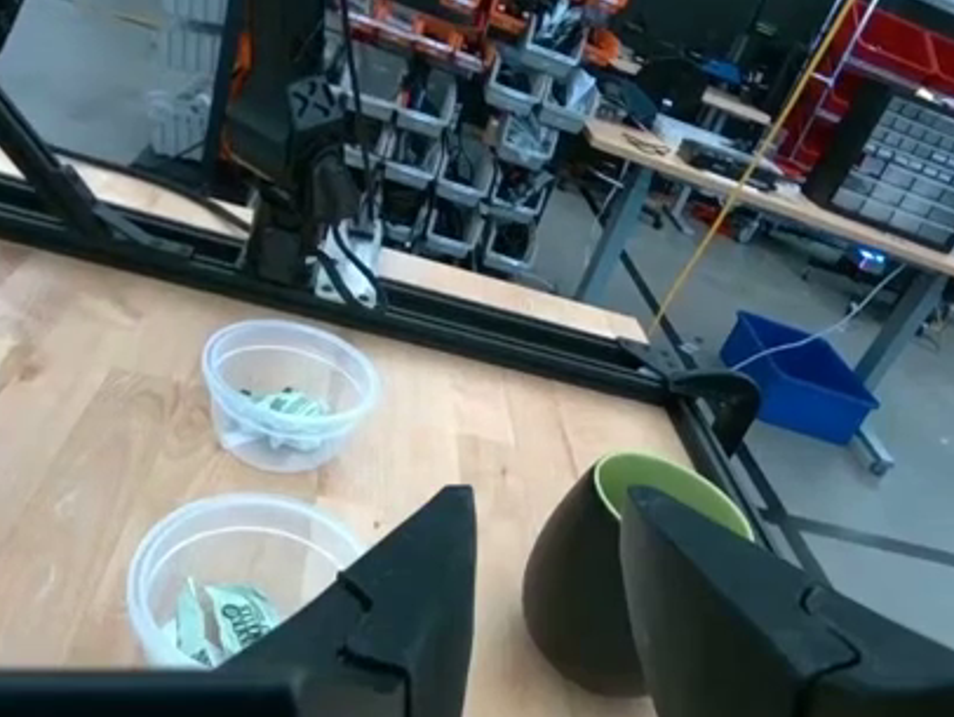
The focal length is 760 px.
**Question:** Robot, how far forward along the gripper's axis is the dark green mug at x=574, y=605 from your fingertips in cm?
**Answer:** 20.6

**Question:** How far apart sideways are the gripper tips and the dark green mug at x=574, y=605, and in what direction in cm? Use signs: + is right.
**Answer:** +3.7

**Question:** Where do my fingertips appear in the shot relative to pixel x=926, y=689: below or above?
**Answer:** above

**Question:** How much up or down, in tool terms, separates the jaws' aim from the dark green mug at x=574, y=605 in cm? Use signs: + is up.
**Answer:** -16.9

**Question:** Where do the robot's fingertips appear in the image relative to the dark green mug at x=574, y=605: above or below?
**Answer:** above

